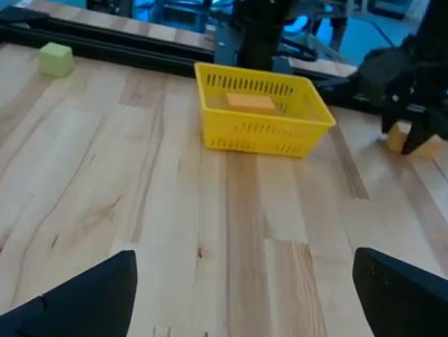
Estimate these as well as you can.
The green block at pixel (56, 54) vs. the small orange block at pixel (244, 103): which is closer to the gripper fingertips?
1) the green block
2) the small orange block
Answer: 2
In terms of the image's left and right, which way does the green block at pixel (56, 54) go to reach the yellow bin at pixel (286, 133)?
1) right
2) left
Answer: 1
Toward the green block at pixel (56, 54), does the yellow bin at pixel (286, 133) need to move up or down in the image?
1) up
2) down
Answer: 1
